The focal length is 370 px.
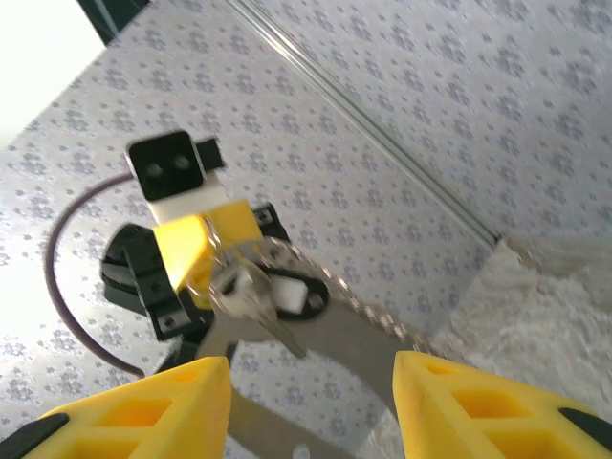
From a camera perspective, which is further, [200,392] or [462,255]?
[462,255]

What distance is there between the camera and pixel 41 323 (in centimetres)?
71.8

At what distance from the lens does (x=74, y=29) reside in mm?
2273

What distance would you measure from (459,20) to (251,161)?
475 mm

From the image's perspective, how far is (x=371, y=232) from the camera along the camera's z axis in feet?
2.883

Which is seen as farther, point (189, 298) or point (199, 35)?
point (199, 35)

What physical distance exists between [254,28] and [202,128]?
0.841ft

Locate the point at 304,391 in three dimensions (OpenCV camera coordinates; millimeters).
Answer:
(-6, 361, 832)

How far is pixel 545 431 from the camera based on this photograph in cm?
5.8

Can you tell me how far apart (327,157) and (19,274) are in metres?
0.669

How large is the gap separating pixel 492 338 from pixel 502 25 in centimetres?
52.7

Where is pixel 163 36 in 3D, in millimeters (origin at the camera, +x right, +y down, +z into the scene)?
(-303, -409, 783)

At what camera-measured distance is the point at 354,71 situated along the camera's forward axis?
2.518 ft

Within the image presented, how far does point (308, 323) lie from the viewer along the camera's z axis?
6.65 inches

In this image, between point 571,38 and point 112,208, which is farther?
point 112,208

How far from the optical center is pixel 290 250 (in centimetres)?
17.5

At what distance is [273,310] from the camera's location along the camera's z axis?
0.550 feet
